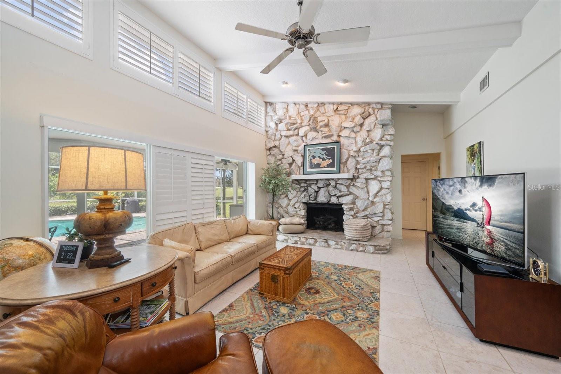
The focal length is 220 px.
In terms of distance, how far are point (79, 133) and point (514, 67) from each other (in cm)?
469

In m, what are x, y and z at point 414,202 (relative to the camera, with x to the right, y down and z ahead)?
(3.92, 0.45, 6.34)

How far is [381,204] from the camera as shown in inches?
185

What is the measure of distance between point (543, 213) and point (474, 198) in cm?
50

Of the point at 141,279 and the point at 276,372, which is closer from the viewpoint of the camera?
the point at 276,372

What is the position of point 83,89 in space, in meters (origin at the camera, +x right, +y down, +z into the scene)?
(-1.89, -0.94, 2.09)

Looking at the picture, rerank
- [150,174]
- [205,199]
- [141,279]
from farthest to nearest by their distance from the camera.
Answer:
[205,199] → [150,174] → [141,279]

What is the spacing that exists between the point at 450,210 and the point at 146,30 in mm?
4457

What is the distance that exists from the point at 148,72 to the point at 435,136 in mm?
5910

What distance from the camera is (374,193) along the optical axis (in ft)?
15.6

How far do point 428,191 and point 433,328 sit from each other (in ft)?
16.6

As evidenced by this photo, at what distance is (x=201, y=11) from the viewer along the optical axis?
2.61 metres

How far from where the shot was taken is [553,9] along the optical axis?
190 centimetres

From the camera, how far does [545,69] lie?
79.7 inches

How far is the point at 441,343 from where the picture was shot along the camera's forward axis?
5.91ft

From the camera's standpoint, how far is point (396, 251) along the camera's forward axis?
4.36 meters

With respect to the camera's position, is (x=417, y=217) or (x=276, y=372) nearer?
(x=276, y=372)

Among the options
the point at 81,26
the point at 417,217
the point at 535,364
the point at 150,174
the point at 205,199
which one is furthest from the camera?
the point at 417,217

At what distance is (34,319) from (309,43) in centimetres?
276

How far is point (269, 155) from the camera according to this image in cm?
562

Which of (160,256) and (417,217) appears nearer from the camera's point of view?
(160,256)

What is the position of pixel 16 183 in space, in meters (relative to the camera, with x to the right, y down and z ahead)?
(-2.06, -0.03, 1.70)

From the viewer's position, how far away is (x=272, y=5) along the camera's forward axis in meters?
2.41
